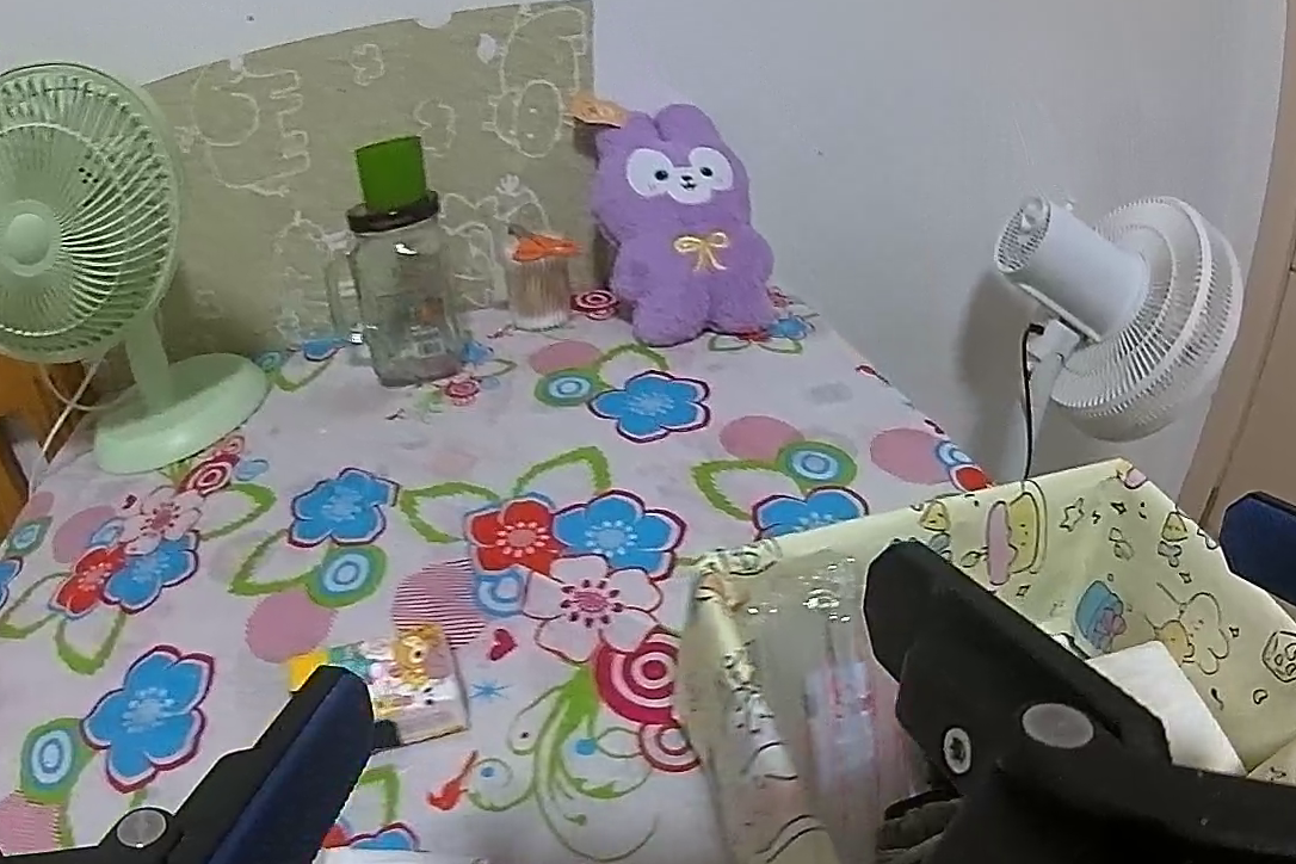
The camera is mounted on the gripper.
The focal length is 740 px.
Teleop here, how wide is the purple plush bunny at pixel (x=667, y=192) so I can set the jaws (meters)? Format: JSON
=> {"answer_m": 0.115}
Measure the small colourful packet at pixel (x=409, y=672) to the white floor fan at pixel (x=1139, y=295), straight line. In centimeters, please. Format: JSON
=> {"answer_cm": 74.3}
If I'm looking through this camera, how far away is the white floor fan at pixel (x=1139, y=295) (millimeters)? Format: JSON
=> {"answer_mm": 642}
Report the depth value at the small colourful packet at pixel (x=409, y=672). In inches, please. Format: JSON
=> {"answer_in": 11.4}
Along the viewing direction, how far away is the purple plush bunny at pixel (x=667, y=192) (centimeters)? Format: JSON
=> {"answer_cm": 56.7}
